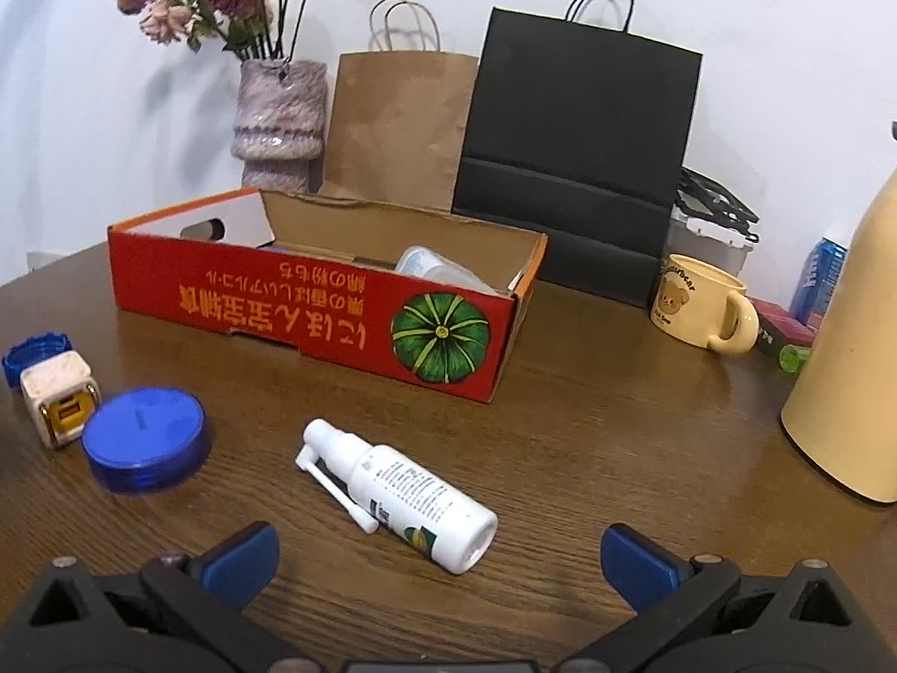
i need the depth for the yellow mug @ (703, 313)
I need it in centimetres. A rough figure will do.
Maybe 46 centimetres.
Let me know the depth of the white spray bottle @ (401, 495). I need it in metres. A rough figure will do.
Somewhere near 0.19 metres.
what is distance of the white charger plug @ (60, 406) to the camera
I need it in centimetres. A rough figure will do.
Approximately 20 centimetres.
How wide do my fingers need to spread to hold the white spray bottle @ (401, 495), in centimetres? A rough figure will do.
4 centimetres wide.
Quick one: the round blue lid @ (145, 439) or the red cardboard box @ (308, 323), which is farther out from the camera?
The red cardboard box, it's more distant.
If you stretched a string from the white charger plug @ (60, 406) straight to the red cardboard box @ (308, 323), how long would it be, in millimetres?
I'd say 166 millimetres.
